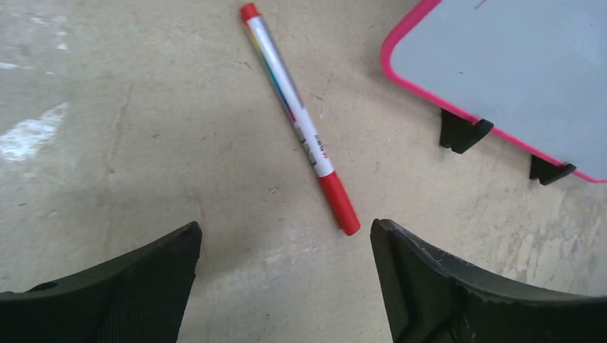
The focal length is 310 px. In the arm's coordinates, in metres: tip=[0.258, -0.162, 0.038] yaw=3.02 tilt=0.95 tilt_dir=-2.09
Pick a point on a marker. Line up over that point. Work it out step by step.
Marker: at (262, 39)
Where the gripper would land: (268, 217)
Offset right in the image: about -0.009 m
Offset up in the image: about 0.096 m
Image right, in the arm's axes = (cos(yaw), sin(yaw)) = (cos(3.02), sin(3.02)) = (-0.993, 0.121)
Image up, in the arm's axes = (-sin(yaw), cos(yaw)) = (-0.121, -0.993)
Move = offset right * image right + offset up * image up = -0.009 * (-0.993, 0.121) + 0.096 * (-0.121, -0.993) = (-0.003, -0.096) m
New position = tip + move = (0.258, -0.162) + (-0.003, -0.096) = (0.255, -0.258) m
Distance to move = sqrt((-0.003)^2 + (-0.096)^2) = 0.096 m
Lined up to begin with (within 0.02 m)? 0.096 >= 0.02, so no
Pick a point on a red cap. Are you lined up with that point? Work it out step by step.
Red cap: at (331, 185)
Where the gripper would land: (268, 217)
Offset right in the image: about 0.038 m
Offset up in the image: about 0.019 m
Image right, in the arm's axes = (cos(yaw), sin(yaw)) = (cos(3.02), sin(3.02)) = (-0.993, 0.121)
Image up, in the arm's axes = (-sin(yaw), cos(yaw)) = (-0.121, -0.993)
Move = offset right * image right + offset up * image up = 0.038 * (-0.993, 0.121) + 0.019 * (-0.121, -0.993) = (-0.040, -0.014) m
New position = tip + move = (0.258, -0.162) + (-0.040, -0.014) = (0.218, -0.176) m
Distance to move = sqrt((-0.040)^2 + (-0.014)^2) = 0.042 m
Lined up (within 0.02 m)? 0.042 >= 0.02, so no
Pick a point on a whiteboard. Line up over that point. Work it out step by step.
Whiteboard: at (502, 60)
Where the gripper would land: (268, 217)
Offset right in the image: about 0.121 m
Offset up in the image: about 0.093 m
Image right, in the arm's axes = (cos(yaw), sin(yaw)) = (cos(3.02), sin(3.02)) = (-0.993, 0.121)
Image up, in the arm's axes = (-sin(yaw), cos(yaw)) = (-0.121, -0.993)
Move = offset right * image right + offset up * image up = 0.121 * (-0.993, 0.121) + 0.093 * (-0.121, -0.993) = (-0.131, -0.078) m
New position = tip + move = (0.258, -0.162) + (-0.131, -0.078) = (0.127, -0.240) m
Distance to move = sqrt((-0.131)^2 + (-0.078)^2) = 0.152 m
Lined up to begin with (within 0.02 m)? 0.152 >= 0.02, so no
